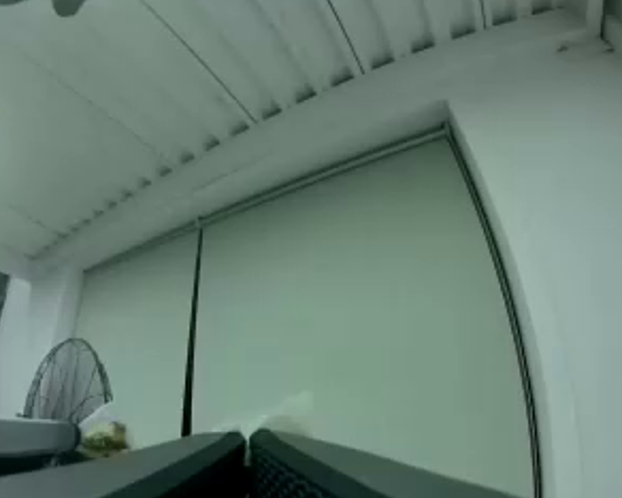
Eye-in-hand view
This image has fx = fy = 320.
Q: Give me the depth of the spot at pixel [79, 254]. [m] Digits only.
A: 2.65
Q: The spot at pixel [339, 424] nearer to the lens than the spot at pixel [348, 139]?
A: Yep
Q: Say how far the spot at pixel [422, 137] is from the spot at pixel [393, 358]. [m] Digits only.
A: 1.17
Q: Is the camera more than 2 meters away from the spot at pixel [422, 137]?
A: Nope
Q: Find the distance between the spot at pixel [30, 28] and the camera. [m] Digits only.
A: 1.10
